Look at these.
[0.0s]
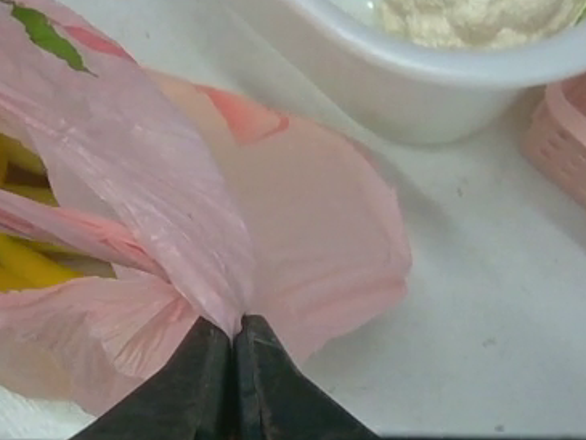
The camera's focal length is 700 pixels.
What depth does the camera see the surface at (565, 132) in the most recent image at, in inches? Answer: 13.9 inches
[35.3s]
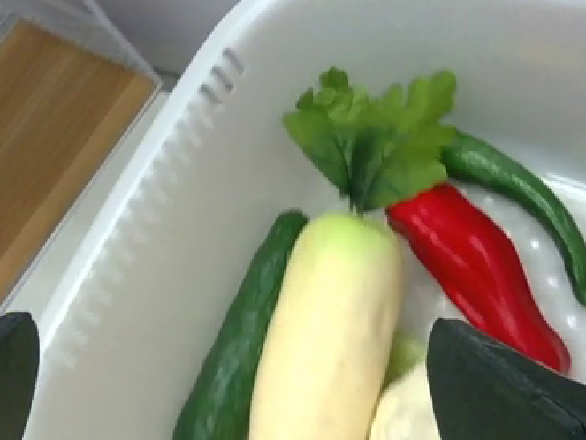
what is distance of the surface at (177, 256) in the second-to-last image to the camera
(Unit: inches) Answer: 5.6 inches
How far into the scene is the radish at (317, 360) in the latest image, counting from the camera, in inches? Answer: 14.5 inches
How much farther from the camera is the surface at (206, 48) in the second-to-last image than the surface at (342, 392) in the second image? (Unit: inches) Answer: 2.9 inches
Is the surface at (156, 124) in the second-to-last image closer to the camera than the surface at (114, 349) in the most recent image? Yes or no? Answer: Yes
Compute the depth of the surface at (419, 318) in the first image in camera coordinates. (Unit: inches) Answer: 15.5 inches
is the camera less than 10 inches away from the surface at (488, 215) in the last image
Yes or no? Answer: No
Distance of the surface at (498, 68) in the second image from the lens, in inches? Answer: 15.0 inches
